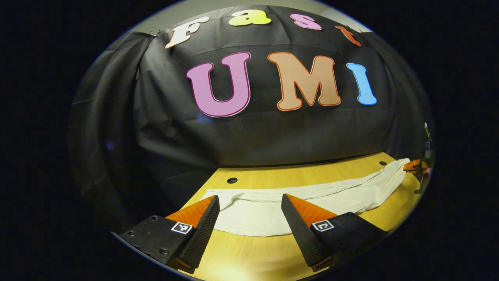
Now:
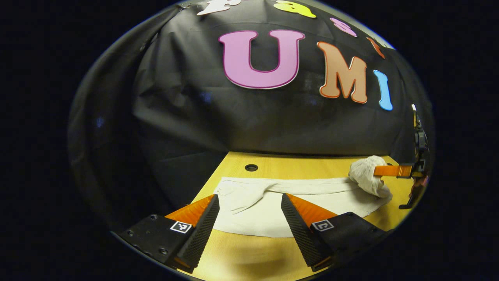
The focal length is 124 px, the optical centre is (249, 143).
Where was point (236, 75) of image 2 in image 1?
[205, 107]
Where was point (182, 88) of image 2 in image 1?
[170, 122]
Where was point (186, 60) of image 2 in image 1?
[167, 98]
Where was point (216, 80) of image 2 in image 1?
[193, 113]
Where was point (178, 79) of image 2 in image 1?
[166, 115]
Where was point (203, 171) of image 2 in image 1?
[200, 185]
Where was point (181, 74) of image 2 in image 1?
[167, 111]
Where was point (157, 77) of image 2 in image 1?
[149, 115]
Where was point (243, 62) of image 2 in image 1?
[208, 95]
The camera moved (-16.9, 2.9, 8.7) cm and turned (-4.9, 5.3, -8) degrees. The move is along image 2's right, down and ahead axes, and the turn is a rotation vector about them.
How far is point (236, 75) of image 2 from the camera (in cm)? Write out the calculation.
Same point in image 1: (205, 107)
Lens distortion: too large to triangulate
Depth: about 40.0 cm
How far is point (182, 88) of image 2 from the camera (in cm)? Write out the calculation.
Same point in image 1: (170, 122)
Lens distortion: too large to triangulate
Depth: about 42.5 cm
